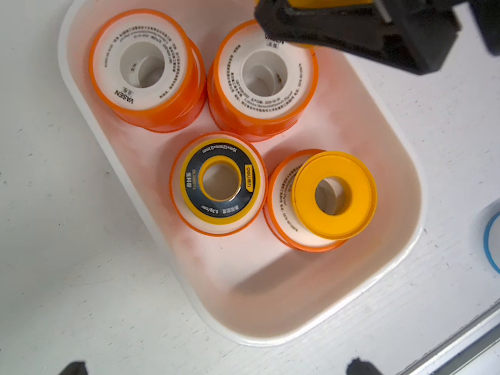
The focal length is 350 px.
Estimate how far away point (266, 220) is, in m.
0.275
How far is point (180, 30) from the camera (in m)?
0.239
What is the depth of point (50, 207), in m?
0.274
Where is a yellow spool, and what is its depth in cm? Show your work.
Location: (334, 176)
Edge pixels: (326, 239), (343, 153)
Span in the image = sqrt((343 - 326)^2 + (239 - 153)^2) = 88 px
Real span: about 5.6 cm
Distance from the camera = focal length * real span / span in the image = 350 * 5.6 / 88 = 22.3 cm
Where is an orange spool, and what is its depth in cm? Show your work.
Location: (147, 64)
Edge pixels: (108, 107), (188, 38)
Span in the image = sqrt((188 - 108)^2 + (107 - 38)^2) = 106 px
Real span: about 7.0 cm
Distance from the camera = focal length * real span / span in the image = 350 * 7.0 / 106 = 23.1 cm
